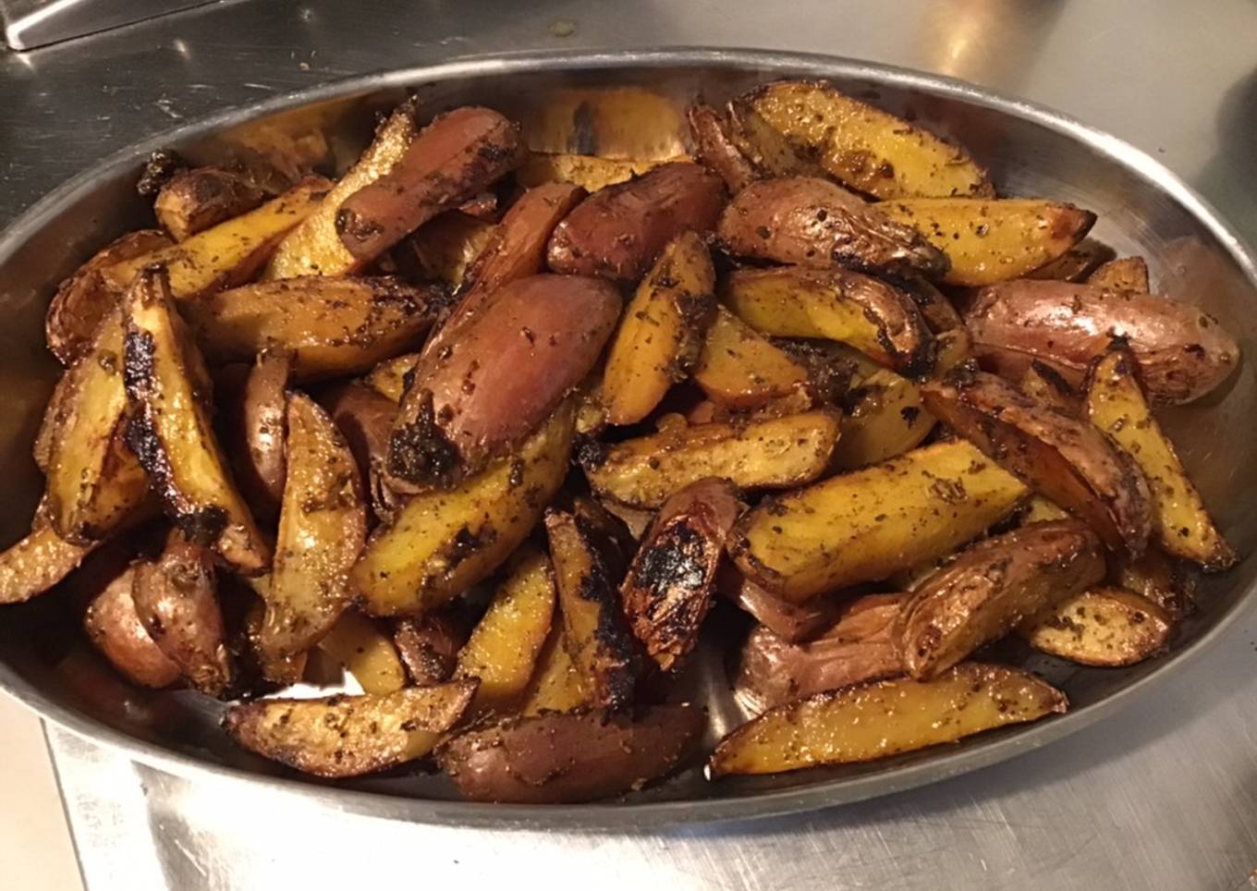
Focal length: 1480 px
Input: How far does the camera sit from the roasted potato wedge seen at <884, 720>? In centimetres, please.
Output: 34 centimetres.
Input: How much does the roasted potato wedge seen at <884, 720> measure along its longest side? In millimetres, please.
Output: Roughly 83 millimetres at its longest.
